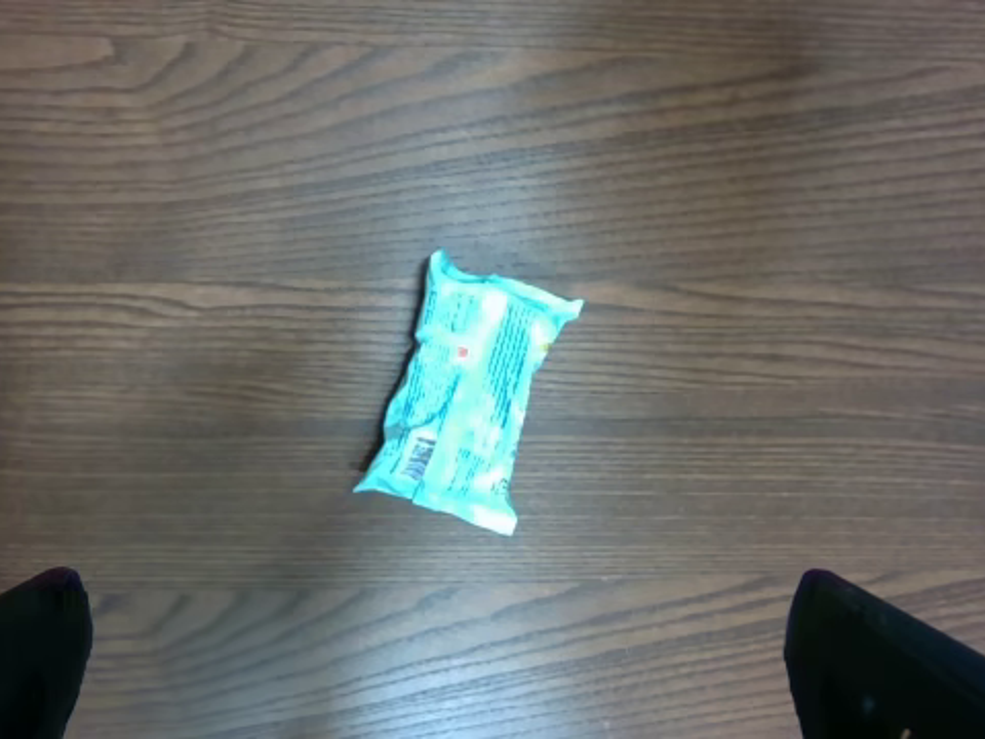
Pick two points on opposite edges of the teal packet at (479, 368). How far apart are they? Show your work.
True span ≈ 12.1 cm
Edges: (434, 510), (508, 280)
Span in pixels = √((508 − 434)² + (510 − 280)²) = 242 px
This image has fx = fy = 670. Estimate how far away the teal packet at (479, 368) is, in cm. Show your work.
Depth = focal length × true span / span in pixels = 670 × 12.1 / 242 = 33.5 cm
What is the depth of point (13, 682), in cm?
8.1
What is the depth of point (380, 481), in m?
0.335
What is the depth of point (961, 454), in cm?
37.7
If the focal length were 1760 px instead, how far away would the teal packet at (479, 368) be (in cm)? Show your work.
Depth = focal length × true span / span in pixels = 1760 × 12.1 / 242 = 88.0 cm
